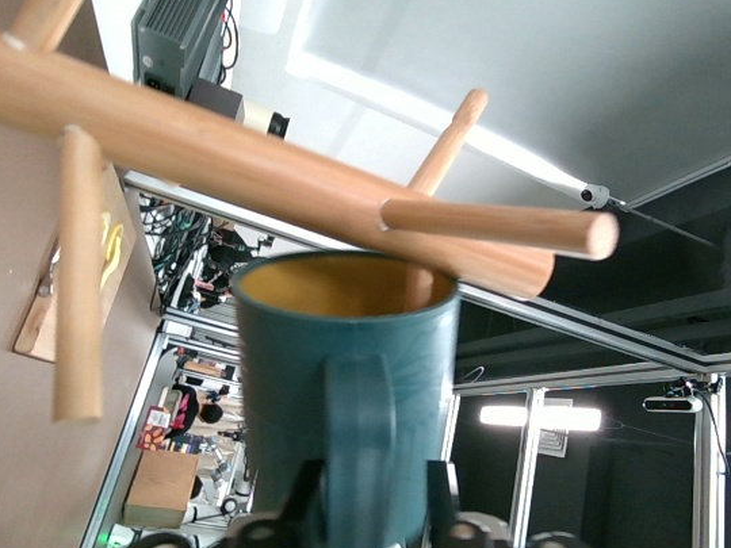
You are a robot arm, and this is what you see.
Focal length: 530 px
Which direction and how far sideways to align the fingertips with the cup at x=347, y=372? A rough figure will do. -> Approximately 6 millimeters left.
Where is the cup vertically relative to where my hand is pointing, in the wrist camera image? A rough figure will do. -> Moving 44 millimeters up aligns it.
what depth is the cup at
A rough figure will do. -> It's roughly 133 millimeters from the lens.
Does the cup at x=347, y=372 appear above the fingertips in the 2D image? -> Yes.
